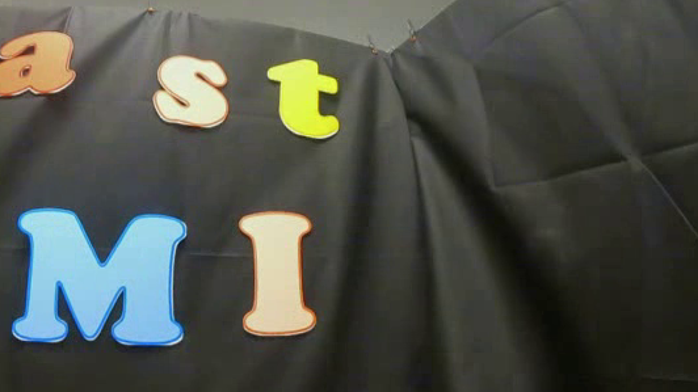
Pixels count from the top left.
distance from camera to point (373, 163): 110.5 centimeters
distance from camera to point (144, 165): 82.2 centimeters
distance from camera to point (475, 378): 72.8 centimeters
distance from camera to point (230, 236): 85.7 centimeters
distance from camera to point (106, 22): 93.2 centimeters
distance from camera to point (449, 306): 83.4 centimeters
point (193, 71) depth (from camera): 98.5 centimeters
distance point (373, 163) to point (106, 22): 83.0 centimeters
